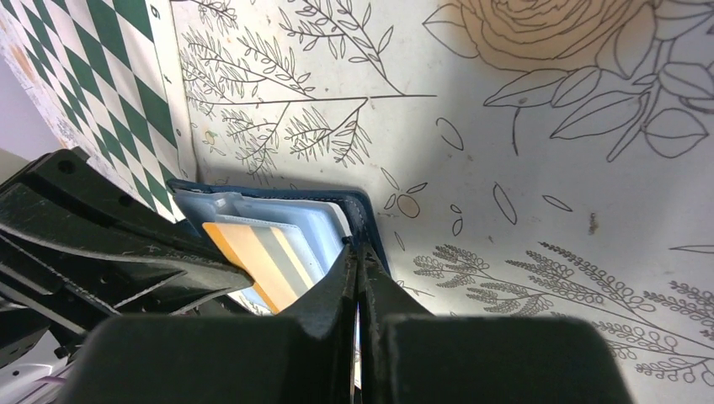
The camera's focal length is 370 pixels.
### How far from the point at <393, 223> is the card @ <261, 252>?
approx 7.8 cm

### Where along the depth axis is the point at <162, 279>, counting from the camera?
About 20.0 cm.

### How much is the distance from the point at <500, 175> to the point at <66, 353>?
About 52.5 cm apart.

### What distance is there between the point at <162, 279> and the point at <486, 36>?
Straight line: 19.8 cm.

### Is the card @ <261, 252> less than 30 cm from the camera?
yep

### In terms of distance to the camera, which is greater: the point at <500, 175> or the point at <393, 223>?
The farther one is the point at <393, 223>.

